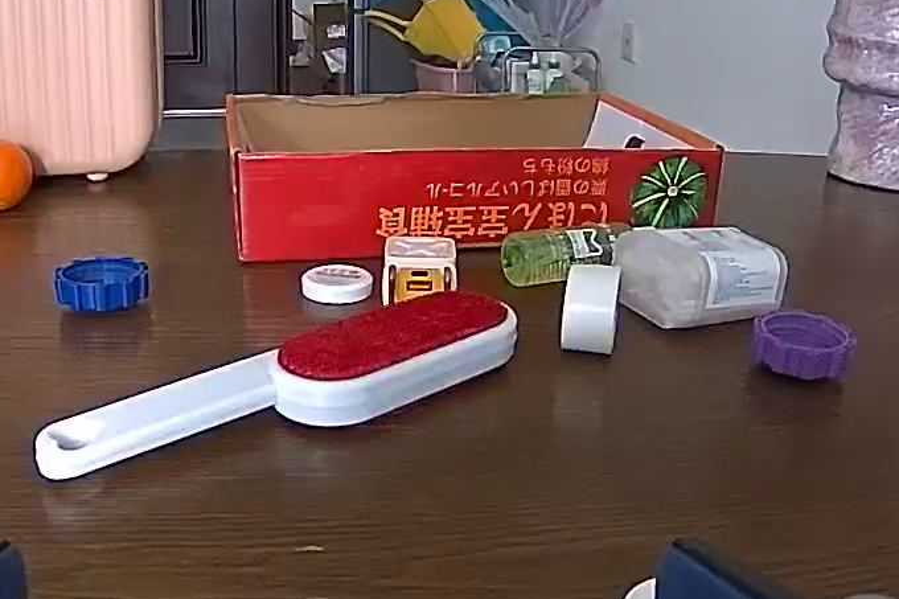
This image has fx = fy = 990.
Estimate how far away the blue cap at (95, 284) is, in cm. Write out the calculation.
Real span ≈ 5.4 cm
Opposite edges: (53, 287), (148, 282)
Span in the image = √((148 − 53)² + (287 − 282)²) = 95 px
Depth = focal length × real span ÷ span in the image = 990 × 5.4 ÷ 95 = 56.3 cm
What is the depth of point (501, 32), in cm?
270.5
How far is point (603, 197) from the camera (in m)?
0.634
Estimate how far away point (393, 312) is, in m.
0.470
